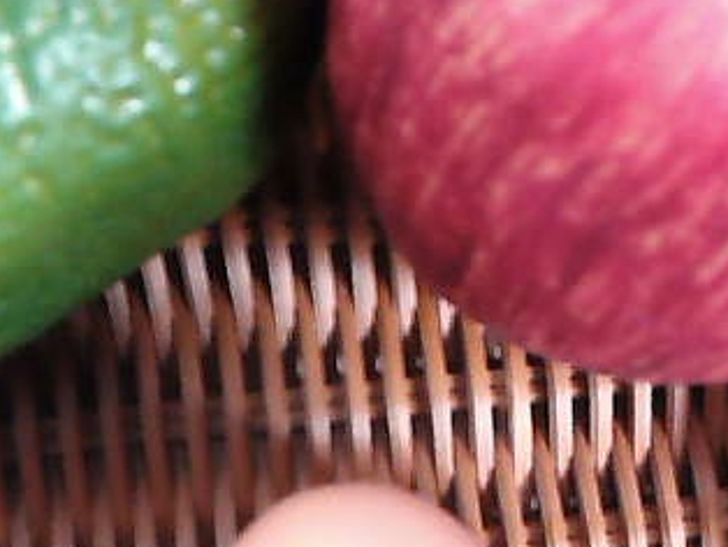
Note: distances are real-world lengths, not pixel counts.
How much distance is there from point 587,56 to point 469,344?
6.7 centimetres

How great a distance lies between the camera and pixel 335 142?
0.447ft

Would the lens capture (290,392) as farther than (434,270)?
Yes

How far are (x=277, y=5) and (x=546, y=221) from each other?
0.04 m

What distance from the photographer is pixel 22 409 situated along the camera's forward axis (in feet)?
0.43

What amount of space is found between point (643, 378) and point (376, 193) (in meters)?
0.03

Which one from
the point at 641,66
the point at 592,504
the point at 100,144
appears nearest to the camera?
the point at 641,66

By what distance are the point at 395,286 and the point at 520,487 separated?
31mm

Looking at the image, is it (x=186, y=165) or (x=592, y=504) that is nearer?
(x=186, y=165)

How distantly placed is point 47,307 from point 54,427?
3.2 cm

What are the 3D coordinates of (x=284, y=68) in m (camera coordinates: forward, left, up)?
(0.105, 0.008, 0.020)

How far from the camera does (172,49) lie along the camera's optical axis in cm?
9.3

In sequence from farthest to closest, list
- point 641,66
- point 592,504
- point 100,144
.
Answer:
point 592,504
point 100,144
point 641,66

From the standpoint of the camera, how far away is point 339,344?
13.7cm

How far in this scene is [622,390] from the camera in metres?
0.14

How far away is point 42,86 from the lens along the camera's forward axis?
3.46 inches

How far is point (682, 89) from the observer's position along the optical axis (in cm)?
7.2

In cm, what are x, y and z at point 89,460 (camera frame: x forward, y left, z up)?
(13.5, 3.5, -2.4)

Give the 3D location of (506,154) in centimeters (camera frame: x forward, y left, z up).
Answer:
(7.9, -1.1, 0.9)

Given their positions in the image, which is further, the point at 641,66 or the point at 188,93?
the point at 188,93

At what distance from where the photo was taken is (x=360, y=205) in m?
0.14

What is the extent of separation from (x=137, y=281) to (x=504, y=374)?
1.93 inches

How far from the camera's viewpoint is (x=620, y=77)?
0.07m
